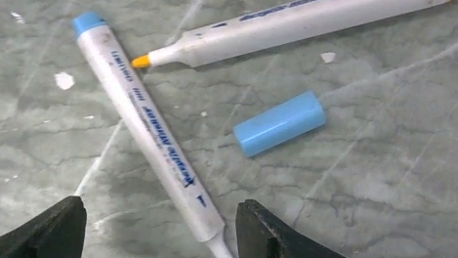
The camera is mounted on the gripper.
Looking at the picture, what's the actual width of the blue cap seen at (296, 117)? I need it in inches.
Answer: 0.5 in
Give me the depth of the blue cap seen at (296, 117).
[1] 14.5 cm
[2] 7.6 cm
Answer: [1]
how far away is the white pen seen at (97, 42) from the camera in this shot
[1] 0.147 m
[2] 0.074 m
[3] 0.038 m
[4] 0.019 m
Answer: [1]
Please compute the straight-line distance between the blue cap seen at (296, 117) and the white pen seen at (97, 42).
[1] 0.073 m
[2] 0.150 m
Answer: [1]
